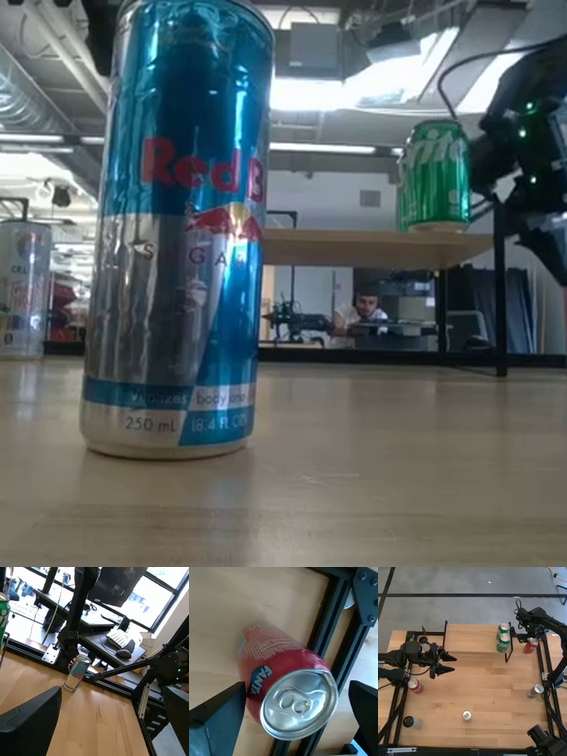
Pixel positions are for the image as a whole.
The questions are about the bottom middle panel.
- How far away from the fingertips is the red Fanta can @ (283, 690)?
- 1.0 cm
